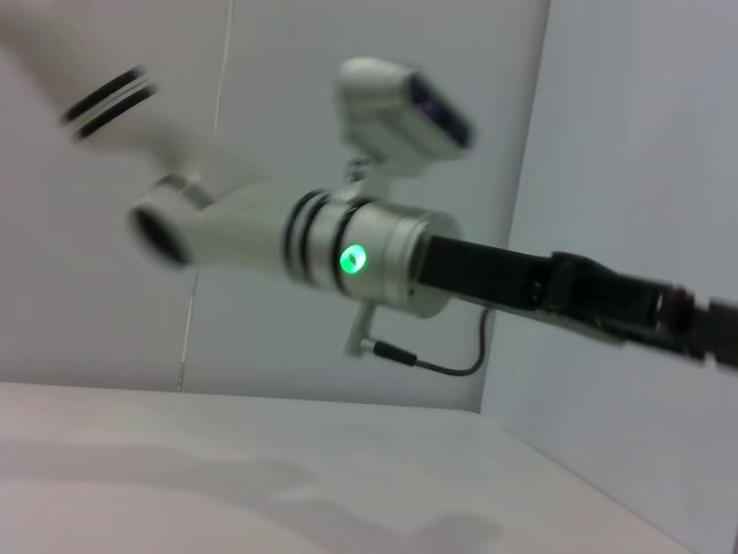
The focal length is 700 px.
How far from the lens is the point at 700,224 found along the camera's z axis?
647 millimetres

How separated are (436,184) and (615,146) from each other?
22.5cm

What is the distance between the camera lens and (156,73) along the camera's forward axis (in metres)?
0.74

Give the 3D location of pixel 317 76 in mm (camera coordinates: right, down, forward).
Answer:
(-68, -233, 805)

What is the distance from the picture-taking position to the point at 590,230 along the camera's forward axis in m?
0.78

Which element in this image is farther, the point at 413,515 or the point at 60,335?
the point at 60,335

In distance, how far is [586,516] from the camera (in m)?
0.65

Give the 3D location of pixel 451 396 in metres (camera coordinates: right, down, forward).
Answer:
(0.102, 0.160, 0.954)

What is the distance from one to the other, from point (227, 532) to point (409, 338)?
44.9 centimetres

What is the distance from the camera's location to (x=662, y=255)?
0.68 metres

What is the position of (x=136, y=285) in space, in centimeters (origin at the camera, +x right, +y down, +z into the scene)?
(-26.3, 0.7, 76.7)

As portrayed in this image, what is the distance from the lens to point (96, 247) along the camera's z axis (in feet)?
2.44

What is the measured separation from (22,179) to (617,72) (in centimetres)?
63.2

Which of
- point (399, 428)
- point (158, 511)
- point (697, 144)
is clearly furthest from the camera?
point (399, 428)

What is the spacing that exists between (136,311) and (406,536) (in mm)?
400

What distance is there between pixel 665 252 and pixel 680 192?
0.06m

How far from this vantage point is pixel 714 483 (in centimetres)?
60.0

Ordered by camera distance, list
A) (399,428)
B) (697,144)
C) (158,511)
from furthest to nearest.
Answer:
(399,428), (697,144), (158,511)

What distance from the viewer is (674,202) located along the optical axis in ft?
2.22

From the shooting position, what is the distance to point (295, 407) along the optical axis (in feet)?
2.72

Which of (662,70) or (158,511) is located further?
(662,70)

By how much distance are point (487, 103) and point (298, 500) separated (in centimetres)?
55.5
